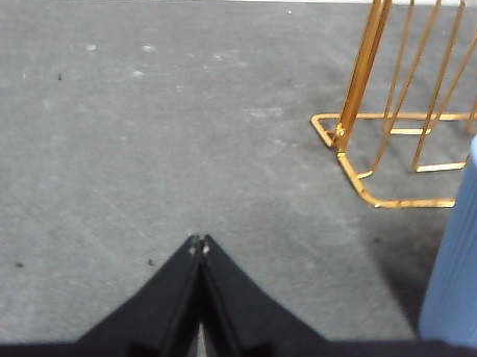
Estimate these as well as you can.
the light blue cup lateral position vs fingertips:
right by 12 cm
the light blue cup vertical displacement from TCP boresight, wrist camera:
down by 6 cm
